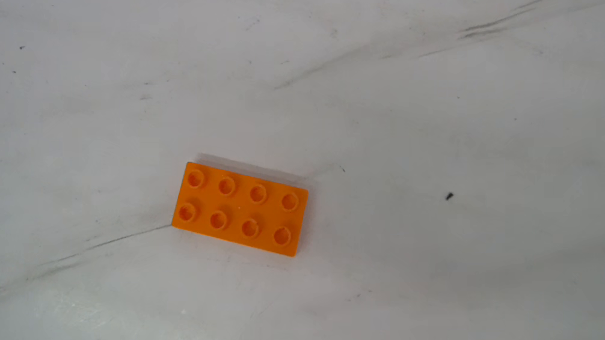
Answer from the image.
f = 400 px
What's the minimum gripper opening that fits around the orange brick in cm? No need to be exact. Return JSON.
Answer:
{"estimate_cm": 3}
